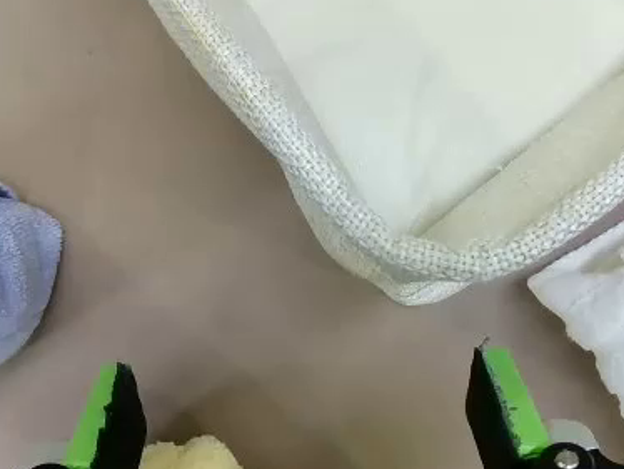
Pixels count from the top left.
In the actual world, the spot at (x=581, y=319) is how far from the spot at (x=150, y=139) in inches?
7.5 inches
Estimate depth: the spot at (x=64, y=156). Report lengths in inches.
10.3 inches
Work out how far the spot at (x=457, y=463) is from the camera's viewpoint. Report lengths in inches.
9.3 inches
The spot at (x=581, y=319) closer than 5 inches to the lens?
No
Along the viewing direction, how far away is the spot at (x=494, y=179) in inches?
9.1 inches
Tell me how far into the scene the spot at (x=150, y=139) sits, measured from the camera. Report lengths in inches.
10.2 inches
